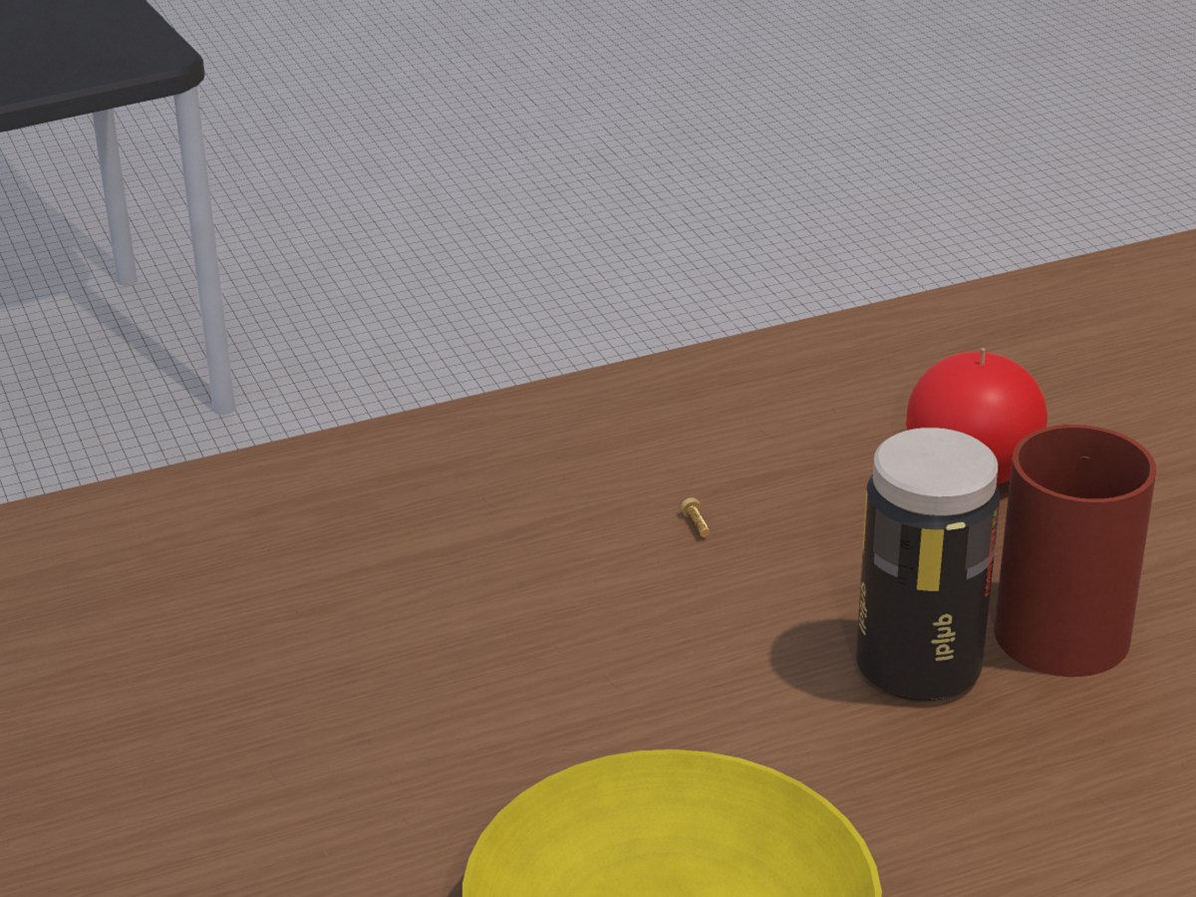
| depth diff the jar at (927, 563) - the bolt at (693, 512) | -19 cm. |
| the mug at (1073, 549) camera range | 113 cm. |
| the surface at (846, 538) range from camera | 128 cm. |
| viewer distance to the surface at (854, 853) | 102 cm. |
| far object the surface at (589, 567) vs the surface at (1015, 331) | The surface at (1015, 331). |
